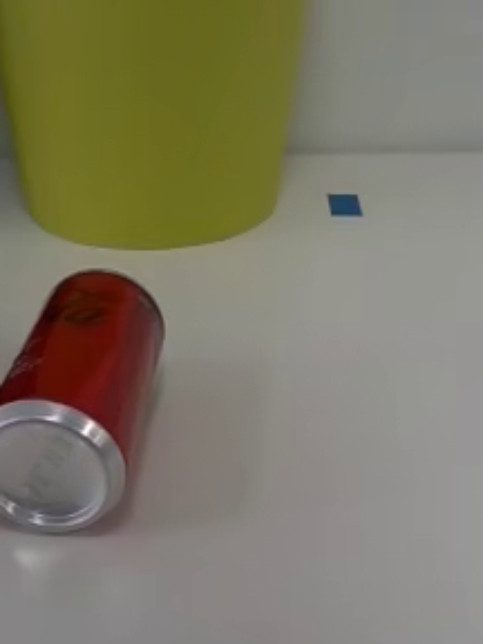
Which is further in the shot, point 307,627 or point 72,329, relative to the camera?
point 72,329

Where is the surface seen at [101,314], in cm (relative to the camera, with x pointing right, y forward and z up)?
(-5.1, 31.8, 0.2)

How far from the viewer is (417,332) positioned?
429 millimetres

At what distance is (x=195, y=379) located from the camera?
15.10 inches

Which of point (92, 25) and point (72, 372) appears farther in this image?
point (92, 25)

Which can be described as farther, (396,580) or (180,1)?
(180,1)

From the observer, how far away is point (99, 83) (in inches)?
18.18

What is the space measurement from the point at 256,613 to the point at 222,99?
0.299m

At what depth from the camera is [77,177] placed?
494mm

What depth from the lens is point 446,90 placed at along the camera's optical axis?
65.6 centimetres

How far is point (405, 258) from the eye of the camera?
50.4cm

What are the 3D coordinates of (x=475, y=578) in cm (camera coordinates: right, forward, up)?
(7.4, 28.1, -8.2)

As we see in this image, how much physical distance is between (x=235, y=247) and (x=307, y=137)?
0.180 m

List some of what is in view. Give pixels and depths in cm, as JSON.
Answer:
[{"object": "red can", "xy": [70, 401], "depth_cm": 27.0}]

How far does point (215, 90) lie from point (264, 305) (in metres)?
0.115

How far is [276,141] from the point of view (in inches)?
20.90

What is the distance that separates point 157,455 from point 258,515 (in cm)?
5.1

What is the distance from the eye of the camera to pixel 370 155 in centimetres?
66.2
